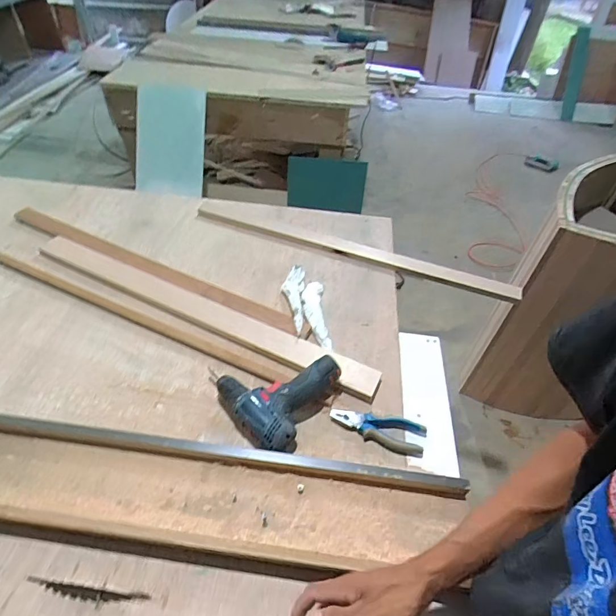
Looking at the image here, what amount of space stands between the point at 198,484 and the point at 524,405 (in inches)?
54.55

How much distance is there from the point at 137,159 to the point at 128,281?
56.31 inches

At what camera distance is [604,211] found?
1395 millimetres

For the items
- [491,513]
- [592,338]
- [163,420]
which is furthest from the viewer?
[163,420]

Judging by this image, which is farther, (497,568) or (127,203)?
(127,203)

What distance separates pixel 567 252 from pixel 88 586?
4.114ft

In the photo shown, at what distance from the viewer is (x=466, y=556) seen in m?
0.423

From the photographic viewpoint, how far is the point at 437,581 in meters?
0.417

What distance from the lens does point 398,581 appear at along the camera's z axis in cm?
42.7

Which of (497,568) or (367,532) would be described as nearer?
(497,568)

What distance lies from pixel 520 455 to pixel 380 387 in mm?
1044

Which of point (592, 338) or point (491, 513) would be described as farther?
point (491, 513)

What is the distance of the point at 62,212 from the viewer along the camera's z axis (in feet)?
3.441

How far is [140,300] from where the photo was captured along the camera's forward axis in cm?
85.4

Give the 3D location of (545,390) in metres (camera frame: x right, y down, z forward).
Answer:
(0.888, 0.310, 1.500)

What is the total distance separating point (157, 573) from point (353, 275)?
66.8 cm

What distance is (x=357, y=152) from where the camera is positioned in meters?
2.118

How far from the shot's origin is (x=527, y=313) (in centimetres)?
132.4

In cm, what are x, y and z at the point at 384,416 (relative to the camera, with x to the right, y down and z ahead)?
(13.3, 18.8, 69.6)

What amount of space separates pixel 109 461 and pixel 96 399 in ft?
0.432

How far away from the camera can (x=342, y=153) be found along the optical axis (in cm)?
192.0

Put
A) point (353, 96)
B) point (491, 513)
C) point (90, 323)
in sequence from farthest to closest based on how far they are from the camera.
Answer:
point (353, 96) → point (90, 323) → point (491, 513)

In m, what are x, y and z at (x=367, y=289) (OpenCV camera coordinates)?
(0.136, -0.042, 0.919)
